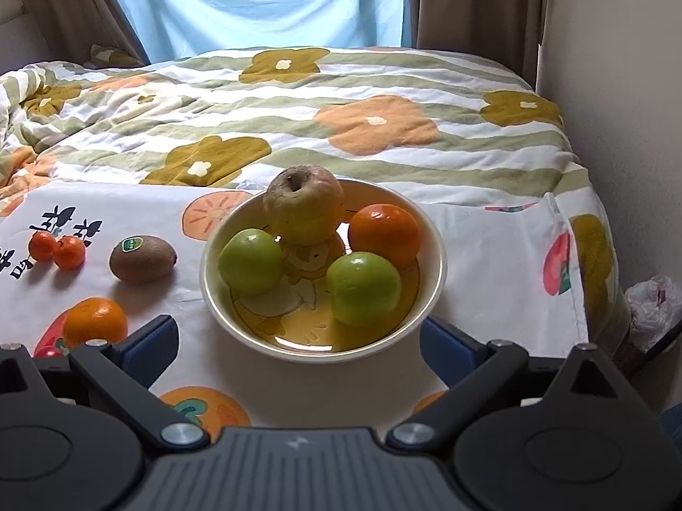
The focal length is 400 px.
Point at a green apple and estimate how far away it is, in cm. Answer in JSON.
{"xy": [363, 284], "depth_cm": 26.8}
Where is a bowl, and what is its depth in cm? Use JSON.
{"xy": [360, 193], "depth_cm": 37.9}
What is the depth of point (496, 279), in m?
0.315
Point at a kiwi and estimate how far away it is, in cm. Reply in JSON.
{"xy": [140, 258], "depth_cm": 34.0}
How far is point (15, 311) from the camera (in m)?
0.343
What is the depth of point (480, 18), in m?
1.187
